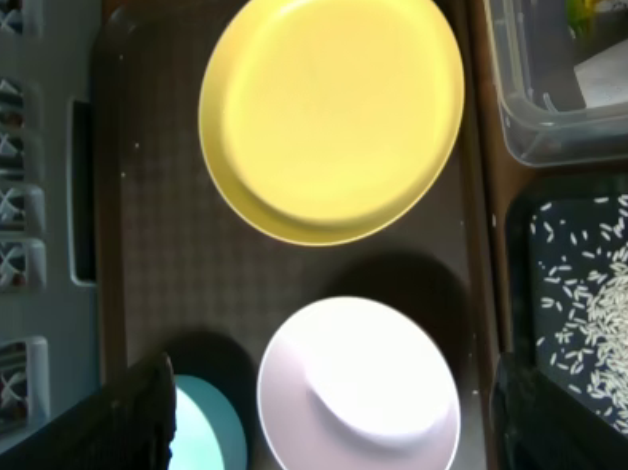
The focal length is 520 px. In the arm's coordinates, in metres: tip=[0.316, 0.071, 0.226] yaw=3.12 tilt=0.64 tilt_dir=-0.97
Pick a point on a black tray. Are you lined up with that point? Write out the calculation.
Black tray: pixel (195, 273)
Where the gripper would land if it went straight down: (482, 295)
Error right in the image ≈ -0.208 m
Error up in the image ≈ 0.008 m
Image right, in the arm's axes = (cos(yaw), sin(yaw)) = (cos(3.12), sin(3.12)) = (-1.000, 0.022)
Image up, in the arm's axes = (-sin(yaw), cos(yaw)) = (-0.022, -1.000)
Move = error right * image right + error up * image up = -0.208 * (-1.000, 0.022) + 0.008 * (-0.022, -1.000) = (0.208, -0.013) m
Target = tip + move = (0.316, 0.071) + (0.208, -0.013) = (0.524, 0.058) m
Distance to move = sqrt(0.208^2 + (-0.013)^2) = 0.208 m
Lined up (within 0.02 m)? 0.208 >= 0.02, so no
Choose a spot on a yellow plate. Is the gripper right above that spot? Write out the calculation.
Yellow plate: pixel (333, 88)
Where the gripper would land if it went straight down: (482, 295)
Error right in the image ≈ -0.095 m
Error up in the image ≈ 0.135 m
Image right, in the arm's axes = (cos(yaw), sin(yaw)) = (cos(3.12), sin(3.12)) = (-1.000, 0.022)
Image up, in the arm's axes = (-sin(yaw), cos(yaw)) = (-0.022, -1.000)
Move = error right * image right + error up * image up = -0.095 * (-1.000, 0.022) + 0.135 * (-0.022, -1.000) = (0.092, -0.137) m
Target = tip + move = (0.316, 0.071) + (0.092, -0.137) = (0.408, -0.066) m
Distance to move = sqrt(0.092^2 + (-0.137)^2) = 0.165 m
Lined up (within 0.02 m)? 0.165 >= 0.02, so no
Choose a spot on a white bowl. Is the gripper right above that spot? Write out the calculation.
White bowl: pixel (357, 395)
Where the gripper would land if it went straight down: (482, 295)
Error right in the image ≈ -0.077 m
Error up in the image ≈ -0.067 m
Image right, in the arm's axes = (cos(yaw), sin(yaw)) = (cos(3.12), sin(3.12)) = (-1.000, 0.022)
Image up, in the arm's axes = (-sin(yaw), cos(yaw)) = (-0.022, -1.000)
Move = error right * image right + error up * image up = -0.077 * (-1.000, 0.022) + (-0.067) * (-0.022, -1.000) = (0.078, 0.065) m
Target = tip + move = (0.316, 0.071) + (0.078, 0.065) = (0.394, 0.136) m
Distance to move = sqrt(0.078^2 + 0.065^2) = 0.102 m
Lined up (within 0.02 m)? 0.102 >= 0.02, so no
